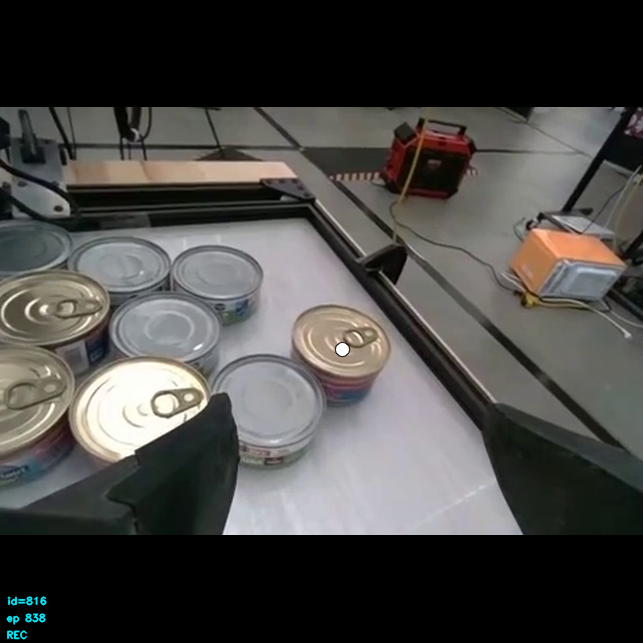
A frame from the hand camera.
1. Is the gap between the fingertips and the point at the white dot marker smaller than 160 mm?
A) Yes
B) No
B
